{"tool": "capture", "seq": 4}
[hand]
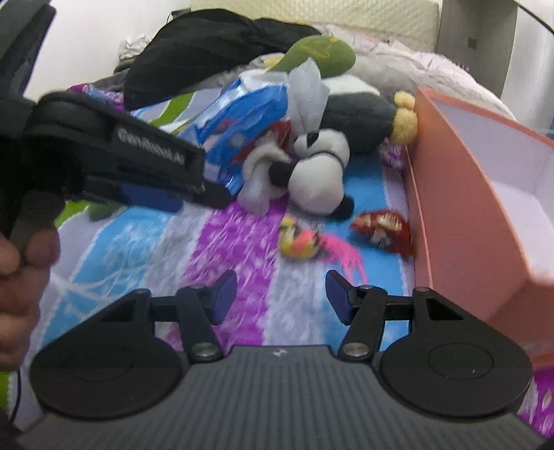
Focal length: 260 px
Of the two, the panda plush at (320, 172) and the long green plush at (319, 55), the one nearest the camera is the panda plush.
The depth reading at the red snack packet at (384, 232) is 22.4 cm.
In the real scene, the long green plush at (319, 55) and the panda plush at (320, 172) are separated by 19.5 cm, point to point.
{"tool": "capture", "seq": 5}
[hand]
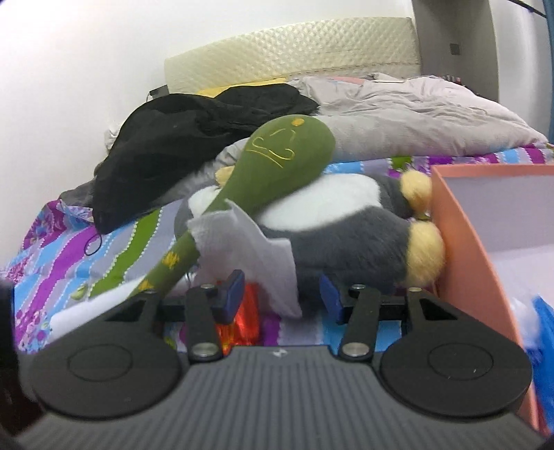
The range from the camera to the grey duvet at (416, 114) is 45.7 cm.
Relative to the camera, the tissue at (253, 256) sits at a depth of 21.5 cm.
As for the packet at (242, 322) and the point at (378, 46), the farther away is the point at (378, 46).
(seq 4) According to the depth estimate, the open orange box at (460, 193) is 14.7 cm from the camera.
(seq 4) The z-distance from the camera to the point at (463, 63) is 137.8 cm.
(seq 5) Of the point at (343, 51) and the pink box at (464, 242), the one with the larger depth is the point at (343, 51).
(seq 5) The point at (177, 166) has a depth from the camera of 47.2 cm.
